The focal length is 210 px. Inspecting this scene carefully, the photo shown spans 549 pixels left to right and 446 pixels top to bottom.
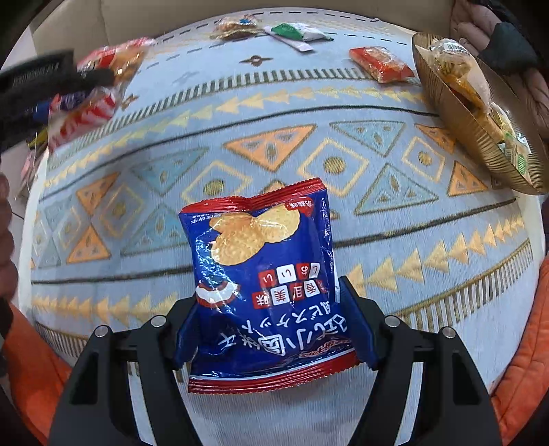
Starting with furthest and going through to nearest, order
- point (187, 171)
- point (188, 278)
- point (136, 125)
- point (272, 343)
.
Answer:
1. point (136, 125)
2. point (187, 171)
3. point (188, 278)
4. point (272, 343)

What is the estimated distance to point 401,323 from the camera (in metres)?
0.069

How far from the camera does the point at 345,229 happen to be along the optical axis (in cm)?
14.8

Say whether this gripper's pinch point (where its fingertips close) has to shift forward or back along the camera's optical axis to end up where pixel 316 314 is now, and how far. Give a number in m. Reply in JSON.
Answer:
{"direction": "back", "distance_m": 0.042}

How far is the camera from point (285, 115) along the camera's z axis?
0.598 feet

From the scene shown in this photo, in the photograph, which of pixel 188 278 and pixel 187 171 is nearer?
pixel 188 278

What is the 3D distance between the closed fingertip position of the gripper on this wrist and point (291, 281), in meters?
0.044

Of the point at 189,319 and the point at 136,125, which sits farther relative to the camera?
the point at 136,125

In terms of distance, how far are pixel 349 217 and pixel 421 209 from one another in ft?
0.225

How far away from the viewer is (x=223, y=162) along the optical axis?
171mm

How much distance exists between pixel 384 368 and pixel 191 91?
0.295 meters

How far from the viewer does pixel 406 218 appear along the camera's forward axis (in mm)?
147

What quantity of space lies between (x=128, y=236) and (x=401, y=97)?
32.7 centimetres

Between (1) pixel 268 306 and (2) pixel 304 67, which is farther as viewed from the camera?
(2) pixel 304 67

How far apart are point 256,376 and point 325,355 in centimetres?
3.3

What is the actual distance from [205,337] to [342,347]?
2.54 inches

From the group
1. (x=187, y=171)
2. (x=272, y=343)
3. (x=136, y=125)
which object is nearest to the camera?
(x=272, y=343)

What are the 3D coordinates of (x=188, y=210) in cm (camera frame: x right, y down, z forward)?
(-4.3, -0.8, 10.1)

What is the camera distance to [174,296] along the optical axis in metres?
0.138

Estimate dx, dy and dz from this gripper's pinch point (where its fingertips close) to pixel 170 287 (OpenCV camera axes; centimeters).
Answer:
(-7.9, 0.9, 1.1)

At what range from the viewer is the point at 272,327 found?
3.29 inches

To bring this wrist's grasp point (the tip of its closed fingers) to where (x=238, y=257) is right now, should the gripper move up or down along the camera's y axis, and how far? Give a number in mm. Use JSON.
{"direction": "up", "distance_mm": 23}

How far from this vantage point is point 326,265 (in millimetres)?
98

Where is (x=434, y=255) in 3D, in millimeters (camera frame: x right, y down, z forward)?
(129, 24, 134)

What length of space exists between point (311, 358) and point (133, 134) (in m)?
0.271

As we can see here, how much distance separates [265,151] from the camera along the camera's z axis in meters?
0.172

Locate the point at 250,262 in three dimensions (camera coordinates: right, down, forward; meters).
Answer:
(-0.010, 0.016, 0.088)
